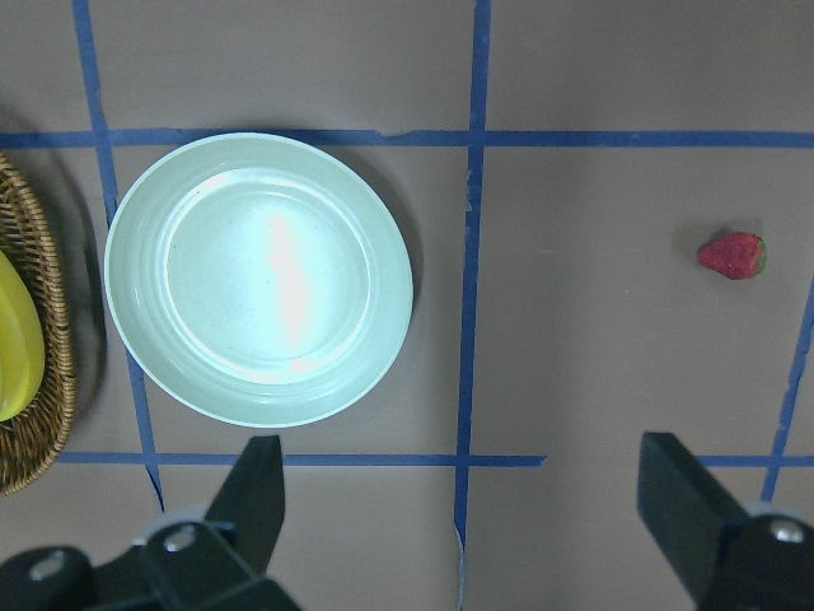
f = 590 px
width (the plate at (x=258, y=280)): 20 centimetres
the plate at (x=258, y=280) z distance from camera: 40 centimetres
